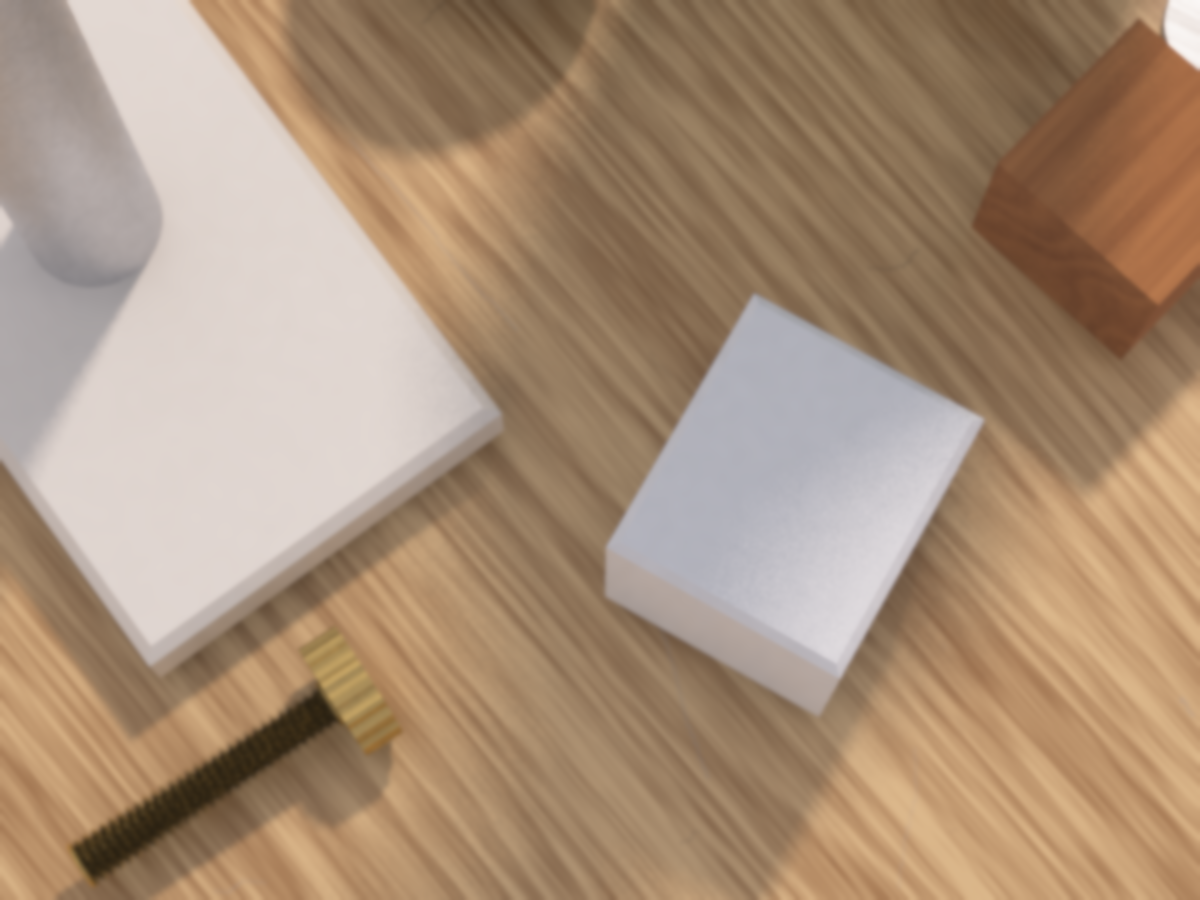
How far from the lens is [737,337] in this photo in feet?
1.37

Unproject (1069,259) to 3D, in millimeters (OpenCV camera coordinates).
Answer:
(71, -29, 442)

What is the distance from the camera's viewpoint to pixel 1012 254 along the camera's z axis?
460 mm

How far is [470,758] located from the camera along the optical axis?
0.45 meters

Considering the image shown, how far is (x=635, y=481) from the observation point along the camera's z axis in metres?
0.46

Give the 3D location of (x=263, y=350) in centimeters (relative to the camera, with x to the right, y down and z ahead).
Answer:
(-5.1, -1.5, 44.4)

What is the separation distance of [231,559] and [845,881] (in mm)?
105

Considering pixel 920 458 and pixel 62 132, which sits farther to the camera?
pixel 920 458

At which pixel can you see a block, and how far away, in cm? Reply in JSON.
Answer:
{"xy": [1108, 192], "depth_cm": 43.3}

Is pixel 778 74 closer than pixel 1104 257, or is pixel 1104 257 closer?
pixel 1104 257

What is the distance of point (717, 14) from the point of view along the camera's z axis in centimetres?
47.3

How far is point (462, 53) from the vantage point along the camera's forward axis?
471 mm

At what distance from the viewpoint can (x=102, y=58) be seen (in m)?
0.46

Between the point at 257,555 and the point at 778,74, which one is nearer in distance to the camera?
the point at 257,555

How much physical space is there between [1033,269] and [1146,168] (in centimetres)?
3.1

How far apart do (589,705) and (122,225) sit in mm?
101

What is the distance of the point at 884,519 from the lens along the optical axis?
0.41 metres
